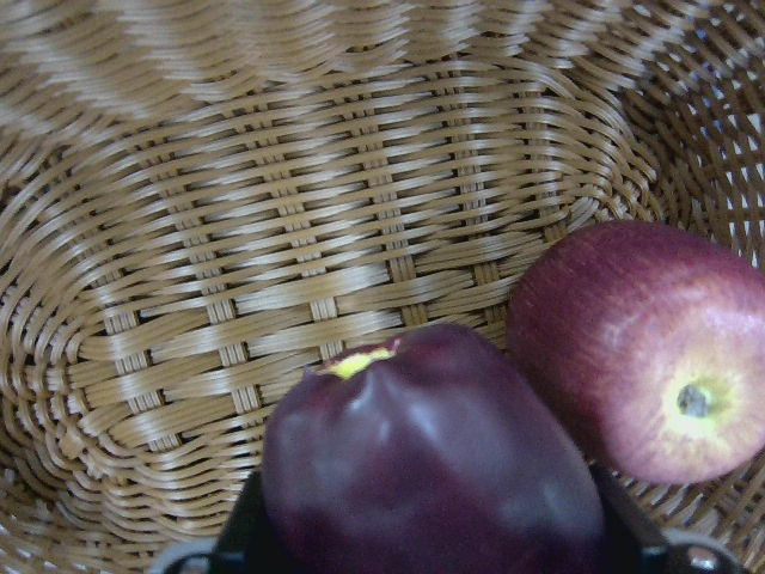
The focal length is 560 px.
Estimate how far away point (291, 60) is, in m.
0.173
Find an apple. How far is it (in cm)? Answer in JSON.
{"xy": [636, 322], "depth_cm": 15.0}
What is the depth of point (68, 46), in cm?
13.9
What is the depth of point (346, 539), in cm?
11.6
